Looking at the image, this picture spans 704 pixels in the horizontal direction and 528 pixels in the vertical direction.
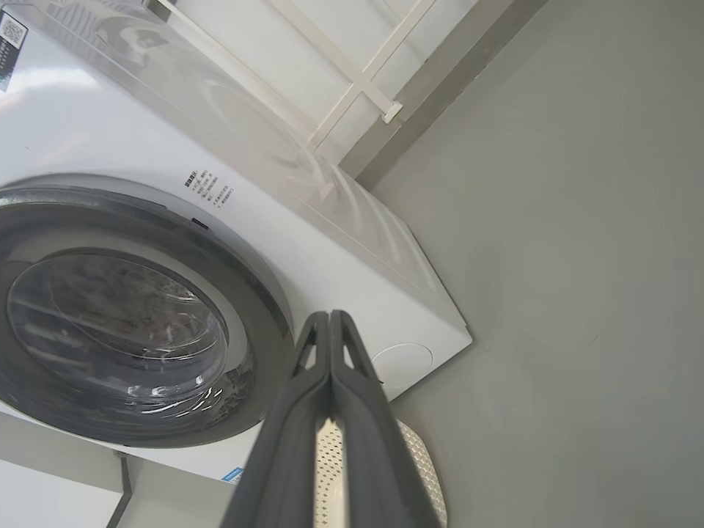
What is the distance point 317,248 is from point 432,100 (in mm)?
836

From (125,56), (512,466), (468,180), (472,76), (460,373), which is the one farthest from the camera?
(472,76)

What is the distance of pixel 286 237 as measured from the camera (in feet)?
1.335

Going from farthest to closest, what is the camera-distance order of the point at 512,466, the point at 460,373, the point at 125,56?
the point at 460,373, the point at 512,466, the point at 125,56

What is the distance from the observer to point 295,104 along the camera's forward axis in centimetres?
107.5

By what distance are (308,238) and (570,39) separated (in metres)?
0.789

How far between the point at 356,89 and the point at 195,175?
0.849 metres

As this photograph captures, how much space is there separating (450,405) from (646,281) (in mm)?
302

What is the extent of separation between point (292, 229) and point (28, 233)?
0.267m

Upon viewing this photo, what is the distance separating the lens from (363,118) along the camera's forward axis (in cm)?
116.2

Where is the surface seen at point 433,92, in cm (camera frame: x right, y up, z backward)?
(23.5, 49.6, -105.5)

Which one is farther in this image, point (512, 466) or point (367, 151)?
point (367, 151)

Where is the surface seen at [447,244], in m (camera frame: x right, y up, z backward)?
(0.196, 0.040, -0.763)

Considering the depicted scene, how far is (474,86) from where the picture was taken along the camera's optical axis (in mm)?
1047

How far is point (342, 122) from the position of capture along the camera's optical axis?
1151 mm

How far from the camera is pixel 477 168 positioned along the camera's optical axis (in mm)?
821

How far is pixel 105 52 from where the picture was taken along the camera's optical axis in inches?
12.50

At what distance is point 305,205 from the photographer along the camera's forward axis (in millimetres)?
425

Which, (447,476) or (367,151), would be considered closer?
(447,476)

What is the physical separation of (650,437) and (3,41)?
2.268ft

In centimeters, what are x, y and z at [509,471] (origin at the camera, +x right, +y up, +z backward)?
(19.1, -25.3, -45.2)

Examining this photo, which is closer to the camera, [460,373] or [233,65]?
[460,373]

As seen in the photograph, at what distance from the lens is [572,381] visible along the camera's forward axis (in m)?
0.451
